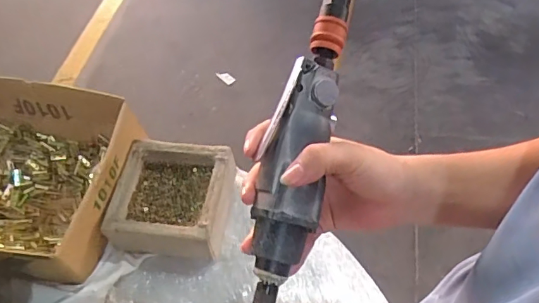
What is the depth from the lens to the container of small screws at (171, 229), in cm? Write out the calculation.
Edges: (110, 201), (232, 201)
Physical size parallel to the image plane ≈ 19.5 cm
Size in pixels = 232 - 110 = 122 px
Focal length ≈ 480 px
Depth = focal length × physical size / size in pixels = 480 × 19.5 / 122 = 76.7 cm
